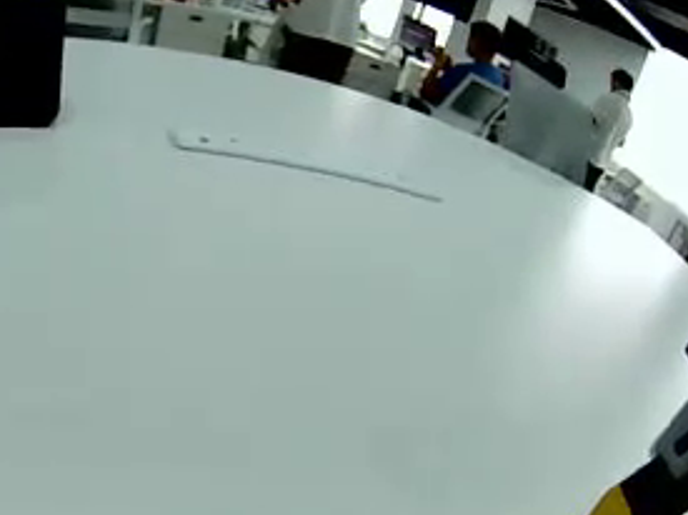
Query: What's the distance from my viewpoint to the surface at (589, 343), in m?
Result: 0.409
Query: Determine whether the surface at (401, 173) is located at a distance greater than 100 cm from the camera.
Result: no
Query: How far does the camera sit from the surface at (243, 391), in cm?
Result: 21.2
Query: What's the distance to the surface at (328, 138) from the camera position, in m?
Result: 0.604
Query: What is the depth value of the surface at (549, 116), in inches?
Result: 75.1
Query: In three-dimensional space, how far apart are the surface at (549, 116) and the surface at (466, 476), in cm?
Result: 196.1
